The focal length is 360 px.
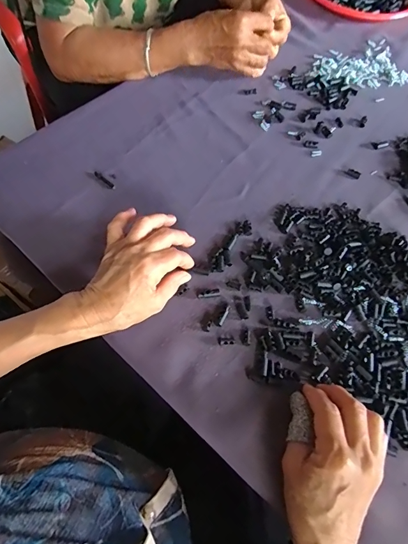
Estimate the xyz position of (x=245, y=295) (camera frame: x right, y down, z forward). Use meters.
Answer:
(0.046, 0.027, 0.403)

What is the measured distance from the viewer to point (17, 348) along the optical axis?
12.57 inches

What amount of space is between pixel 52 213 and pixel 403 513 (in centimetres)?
47.1

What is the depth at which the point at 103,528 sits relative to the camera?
27.8 cm

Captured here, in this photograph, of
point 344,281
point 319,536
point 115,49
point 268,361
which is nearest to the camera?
point 319,536

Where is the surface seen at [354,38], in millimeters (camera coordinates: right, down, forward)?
(272, -423, 659)

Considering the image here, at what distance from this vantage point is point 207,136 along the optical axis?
52.1cm

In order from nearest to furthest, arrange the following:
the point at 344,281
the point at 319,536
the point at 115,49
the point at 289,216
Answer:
the point at 319,536 → the point at 344,281 → the point at 289,216 → the point at 115,49

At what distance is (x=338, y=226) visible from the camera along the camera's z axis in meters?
0.447

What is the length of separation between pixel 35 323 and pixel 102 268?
77mm

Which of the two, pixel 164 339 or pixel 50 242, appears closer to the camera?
pixel 164 339

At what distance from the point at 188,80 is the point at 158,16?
0.826ft

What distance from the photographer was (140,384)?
19.49 inches

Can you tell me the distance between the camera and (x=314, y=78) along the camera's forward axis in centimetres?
59.1

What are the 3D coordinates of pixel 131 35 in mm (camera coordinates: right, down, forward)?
(-108, -351, 543)

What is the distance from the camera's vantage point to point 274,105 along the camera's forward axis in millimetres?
557

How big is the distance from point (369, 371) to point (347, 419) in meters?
0.084

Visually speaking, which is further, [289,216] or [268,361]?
[289,216]

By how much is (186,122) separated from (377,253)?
12.62 inches

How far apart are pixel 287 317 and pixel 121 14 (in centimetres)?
63.0

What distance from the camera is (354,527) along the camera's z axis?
0.271m

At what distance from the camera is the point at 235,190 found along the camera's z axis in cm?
47.5
